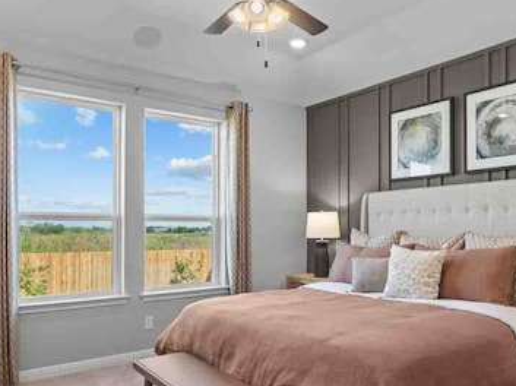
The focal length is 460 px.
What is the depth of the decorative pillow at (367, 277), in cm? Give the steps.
Endpoints: (351, 275), (387, 275)
True size: about 27.6 cm
Size in pixels = 387 - 351 = 36 px
Distance from the camera = focal length * true size / size in pixels = 460 * 27.6 / 36 = 352.7 cm
